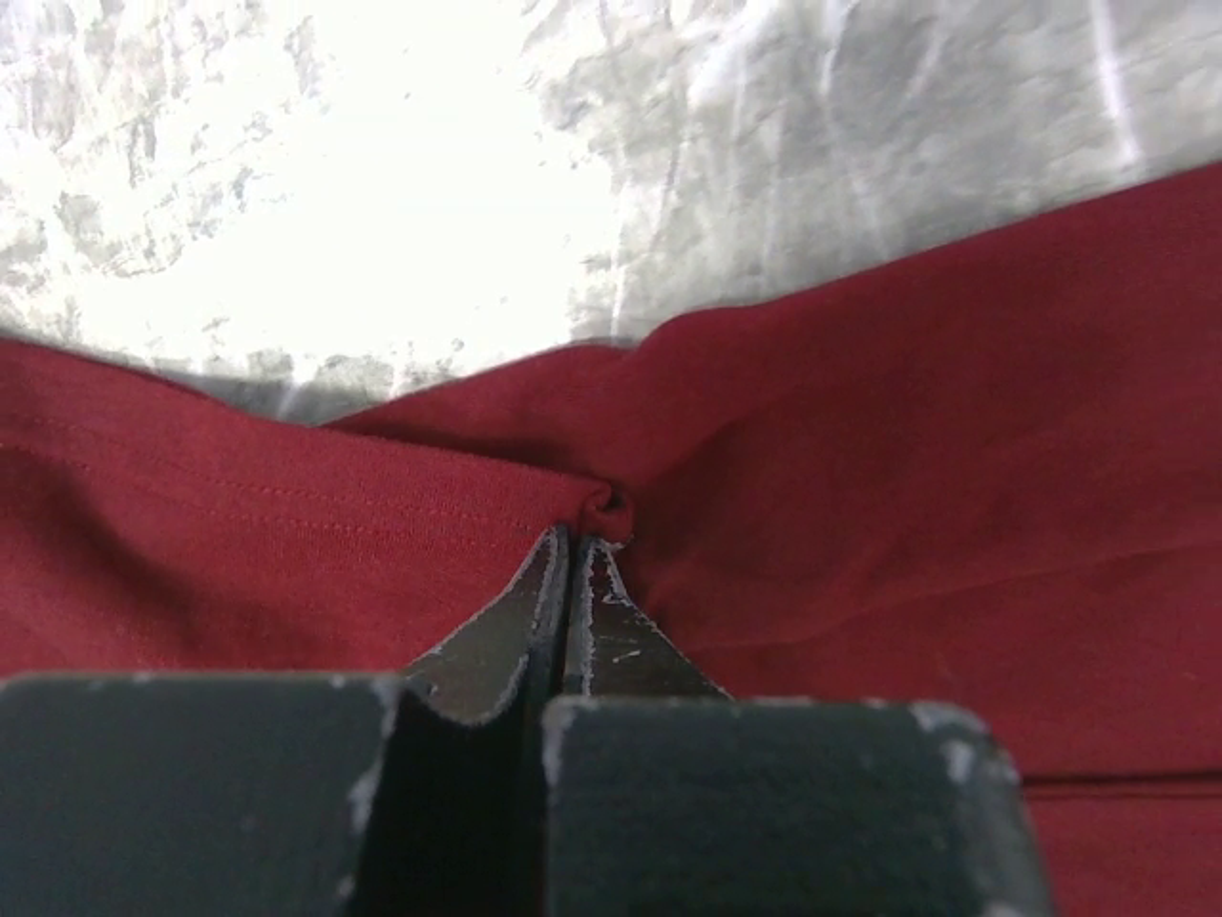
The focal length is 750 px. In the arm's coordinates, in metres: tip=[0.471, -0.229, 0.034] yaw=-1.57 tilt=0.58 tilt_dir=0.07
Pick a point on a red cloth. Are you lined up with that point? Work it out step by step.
Red cloth: pixel (608, 509)
Where the gripper would land: (583, 531)
Error right in the image ≈ 0.005 m
Error up in the image ≈ 0.006 m
Image right, in the arm's axes = (cos(yaw), sin(yaw)) = (cos(-1.57), sin(-1.57)) = (0.001, -1.000)
Image up, in the arm's axes = (-sin(yaw), cos(yaw)) = (1.000, 0.001)
Move = error right × image right + error up × image up = 0.005 × (0.001, -1.000) + 0.006 × (1.000, 0.001) = (0.006, -0.005) m
Target = tip + move = (0.471, -0.229) + (0.006, -0.005) = (0.477, -0.234) m
Distance to move = √(0.006² + (-0.005)²) = 0.008 m
Lined up (within 0.02 m)? 0.008 < 0.02, so yes
